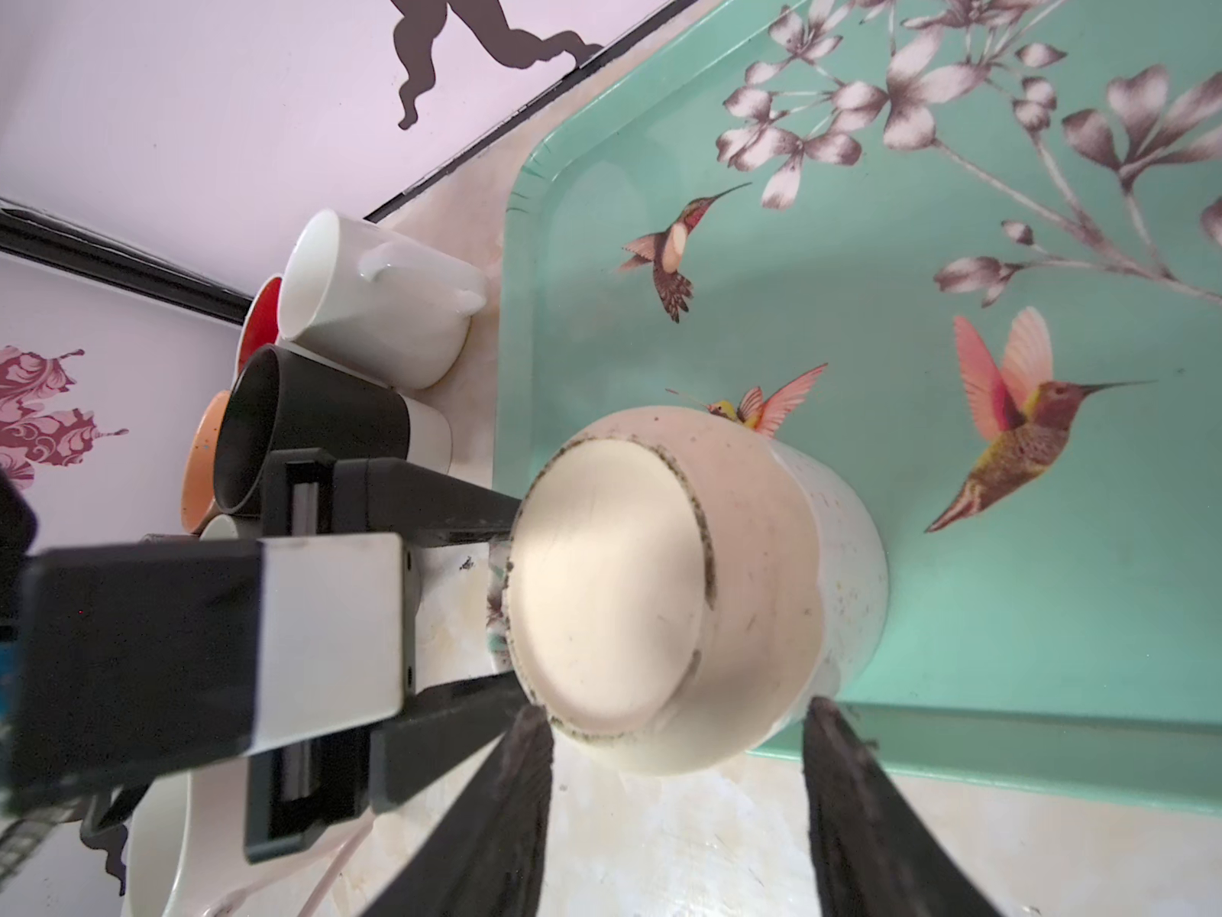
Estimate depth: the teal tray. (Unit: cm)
13.3 cm
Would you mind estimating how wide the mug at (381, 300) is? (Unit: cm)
8.0 cm
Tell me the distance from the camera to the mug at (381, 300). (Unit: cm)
30.1 cm
